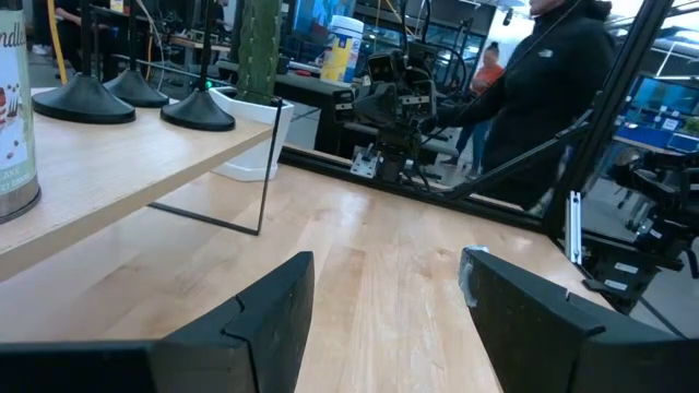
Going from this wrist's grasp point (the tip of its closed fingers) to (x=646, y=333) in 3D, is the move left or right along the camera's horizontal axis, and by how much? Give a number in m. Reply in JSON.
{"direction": "right", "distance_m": 0.038}

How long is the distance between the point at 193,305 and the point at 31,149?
0.212 metres

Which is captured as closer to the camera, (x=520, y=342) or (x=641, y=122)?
(x=520, y=342)

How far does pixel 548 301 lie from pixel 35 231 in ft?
0.570

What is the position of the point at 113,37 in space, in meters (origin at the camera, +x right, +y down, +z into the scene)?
(-2.669, -1.816, 3.899)

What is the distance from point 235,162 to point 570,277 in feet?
1.958

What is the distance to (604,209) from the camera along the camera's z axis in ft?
14.475

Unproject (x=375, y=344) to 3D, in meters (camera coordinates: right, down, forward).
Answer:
(0.021, 0.136, 0.332)

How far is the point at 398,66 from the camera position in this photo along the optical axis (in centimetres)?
58.5

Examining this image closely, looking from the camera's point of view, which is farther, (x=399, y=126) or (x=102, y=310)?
(x=399, y=126)

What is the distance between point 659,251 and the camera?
74.2 cm

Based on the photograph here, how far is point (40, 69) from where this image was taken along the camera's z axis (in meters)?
4.059

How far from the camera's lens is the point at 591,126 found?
66.5 cm

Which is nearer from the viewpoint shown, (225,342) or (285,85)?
(225,342)

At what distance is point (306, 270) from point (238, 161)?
557mm

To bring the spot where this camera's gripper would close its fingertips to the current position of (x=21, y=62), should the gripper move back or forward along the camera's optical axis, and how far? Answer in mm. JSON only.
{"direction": "forward", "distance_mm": 19}

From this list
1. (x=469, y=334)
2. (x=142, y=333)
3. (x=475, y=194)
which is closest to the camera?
(x=142, y=333)

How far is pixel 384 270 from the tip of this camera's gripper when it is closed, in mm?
362

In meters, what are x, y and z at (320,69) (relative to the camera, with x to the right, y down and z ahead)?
(-0.122, -0.503, 1.354)

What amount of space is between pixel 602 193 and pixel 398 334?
213.29 inches

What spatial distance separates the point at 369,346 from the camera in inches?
12.87

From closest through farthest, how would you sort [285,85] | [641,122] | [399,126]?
1. [399,126]
2. [285,85]
3. [641,122]

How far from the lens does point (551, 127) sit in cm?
87.1

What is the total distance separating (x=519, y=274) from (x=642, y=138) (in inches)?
210.03

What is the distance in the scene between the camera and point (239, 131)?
351mm

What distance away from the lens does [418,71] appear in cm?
59.4

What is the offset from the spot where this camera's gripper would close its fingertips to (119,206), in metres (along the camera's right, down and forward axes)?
(-0.126, -0.016, 0.065)
